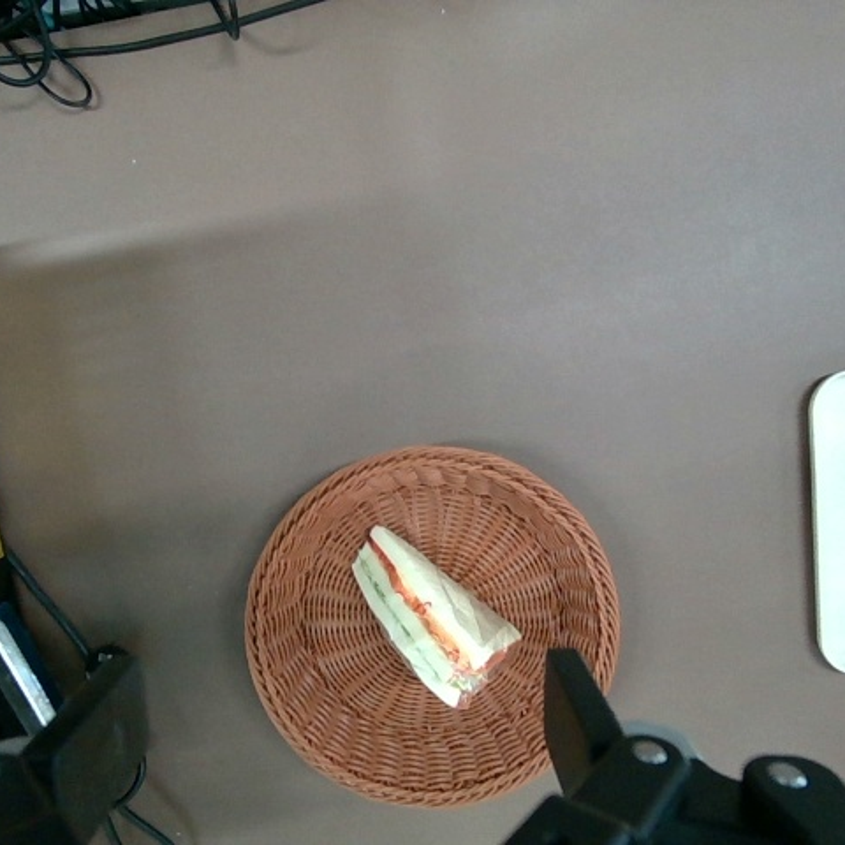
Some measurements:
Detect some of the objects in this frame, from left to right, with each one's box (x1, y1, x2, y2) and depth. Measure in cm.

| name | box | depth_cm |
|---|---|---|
| brown wicker basket | [246, 447, 620, 806] | 57.4 |
| wrapped sandwich | [352, 526, 521, 708] | 48.4 |

